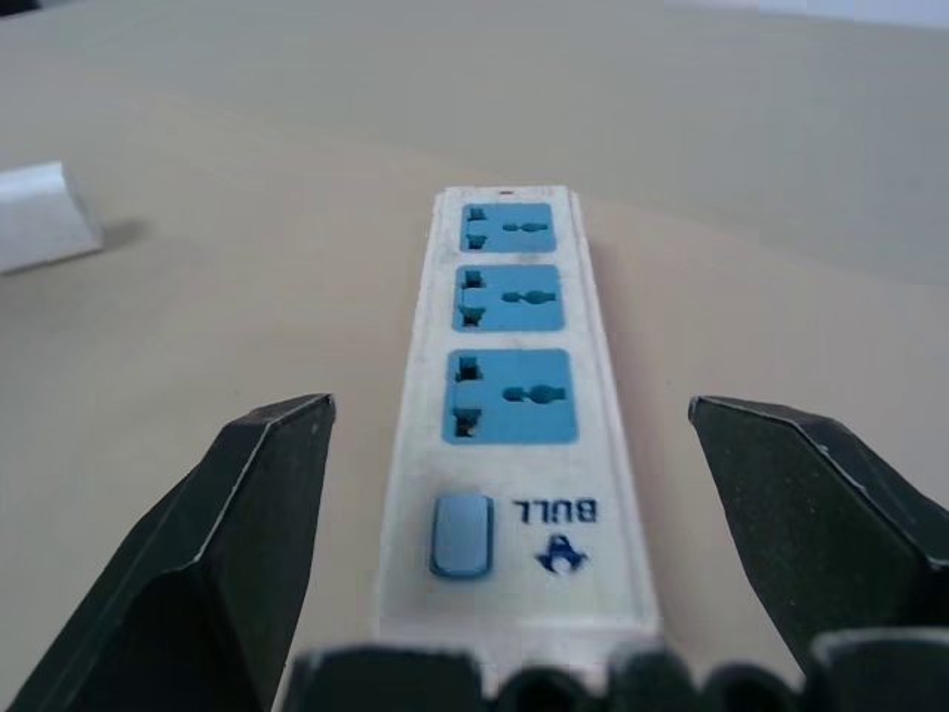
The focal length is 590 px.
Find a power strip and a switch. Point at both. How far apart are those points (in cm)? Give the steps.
Power strip: at (515, 564), depth ≈ 11.3 cm
Switch: at (463, 527), depth ≈ 11.7 cm
Difference in the image plane ≈ 1.2 cm
Depth difference = 11.7 − 11.3 = 0.4 cm
Distance = √(difference in the image plane² + depth difference²) = √(1.2² + 0.4²) = 1.3 cm
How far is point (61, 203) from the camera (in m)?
0.236
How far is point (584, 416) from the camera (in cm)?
14.1
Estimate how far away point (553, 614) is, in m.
0.106
